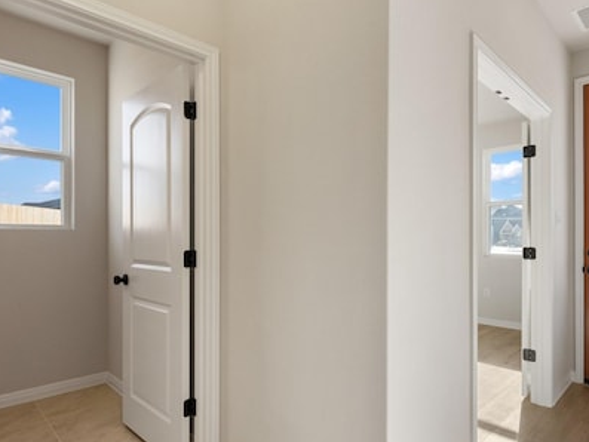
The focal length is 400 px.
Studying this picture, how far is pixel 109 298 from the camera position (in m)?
3.70

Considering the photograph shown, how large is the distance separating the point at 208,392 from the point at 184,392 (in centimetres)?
13

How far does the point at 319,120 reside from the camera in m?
1.58

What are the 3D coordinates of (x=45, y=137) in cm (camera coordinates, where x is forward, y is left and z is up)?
(357, 190, 65)

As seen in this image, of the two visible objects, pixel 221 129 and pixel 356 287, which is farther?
pixel 221 129

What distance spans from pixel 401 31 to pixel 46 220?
3227 mm

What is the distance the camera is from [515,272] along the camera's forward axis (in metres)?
4.72

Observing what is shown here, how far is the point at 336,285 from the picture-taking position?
1.49 m

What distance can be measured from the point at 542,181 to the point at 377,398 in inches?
86.1

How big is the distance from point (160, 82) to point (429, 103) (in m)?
1.55

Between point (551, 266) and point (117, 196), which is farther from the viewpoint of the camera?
point (117, 196)

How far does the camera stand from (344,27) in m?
1.49

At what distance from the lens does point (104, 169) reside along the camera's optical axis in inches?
147

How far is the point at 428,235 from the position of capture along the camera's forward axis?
4.90 feet

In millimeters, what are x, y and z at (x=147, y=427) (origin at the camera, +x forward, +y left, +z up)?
(2462, 831, -1219)

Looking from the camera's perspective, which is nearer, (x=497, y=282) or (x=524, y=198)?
(x=524, y=198)

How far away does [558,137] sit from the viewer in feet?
8.98

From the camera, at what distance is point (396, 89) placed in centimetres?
135

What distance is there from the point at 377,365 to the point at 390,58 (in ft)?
3.45

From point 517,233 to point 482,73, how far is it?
139 inches

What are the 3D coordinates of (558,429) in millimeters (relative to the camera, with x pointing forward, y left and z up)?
(2185, -1658, -1315)

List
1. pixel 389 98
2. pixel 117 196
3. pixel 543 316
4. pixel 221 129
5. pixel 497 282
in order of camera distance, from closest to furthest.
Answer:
pixel 389 98, pixel 221 129, pixel 543 316, pixel 117 196, pixel 497 282

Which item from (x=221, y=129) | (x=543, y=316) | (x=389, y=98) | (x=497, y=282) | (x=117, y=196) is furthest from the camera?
(x=497, y=282)
